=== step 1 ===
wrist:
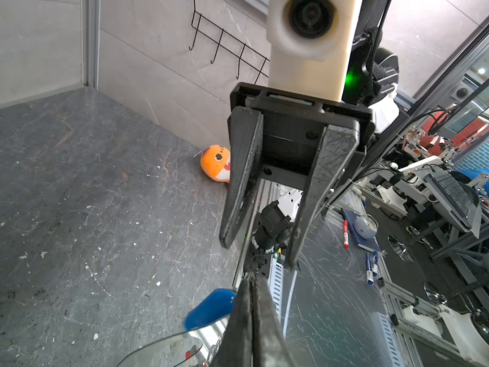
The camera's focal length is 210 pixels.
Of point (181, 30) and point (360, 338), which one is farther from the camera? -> point (181, 30)
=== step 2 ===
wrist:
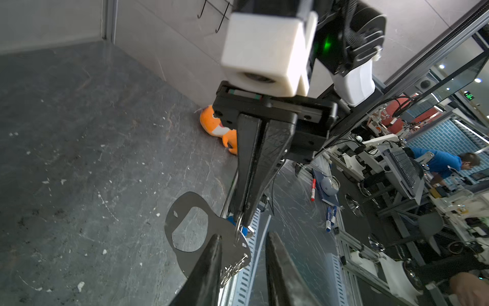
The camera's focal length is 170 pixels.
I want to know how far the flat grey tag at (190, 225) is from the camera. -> around 45.2 centimetres
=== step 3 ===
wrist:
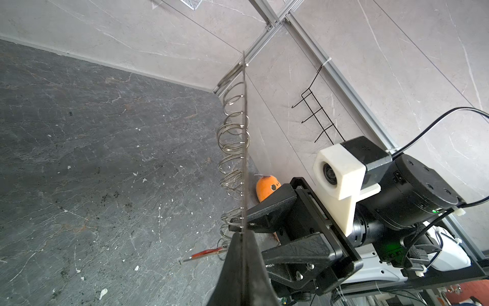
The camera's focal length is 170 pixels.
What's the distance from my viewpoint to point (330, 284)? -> around 16.3 centimetres
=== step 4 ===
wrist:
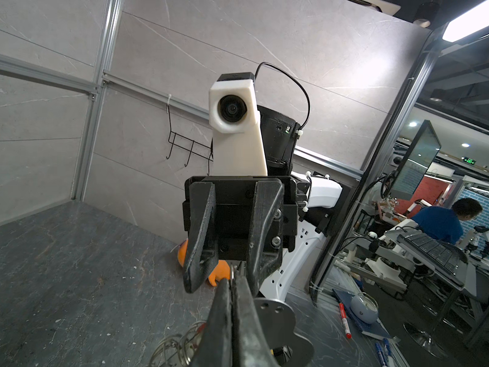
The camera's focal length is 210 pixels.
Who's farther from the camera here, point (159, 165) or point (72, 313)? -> point (159, 165)
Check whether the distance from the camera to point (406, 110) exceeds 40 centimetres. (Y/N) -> Y
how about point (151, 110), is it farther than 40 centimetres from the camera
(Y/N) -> Y
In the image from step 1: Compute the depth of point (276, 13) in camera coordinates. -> around 7.8 centimetres
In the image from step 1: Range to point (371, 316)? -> around 61.2 centimetres
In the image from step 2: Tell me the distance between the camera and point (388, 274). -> around 72.1 centimetres
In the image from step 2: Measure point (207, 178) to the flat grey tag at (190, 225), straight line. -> around 15.0 centimetres
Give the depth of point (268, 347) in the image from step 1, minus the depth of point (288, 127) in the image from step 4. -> -18.2 centimetres
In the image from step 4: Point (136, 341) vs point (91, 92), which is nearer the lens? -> point (136, 341)
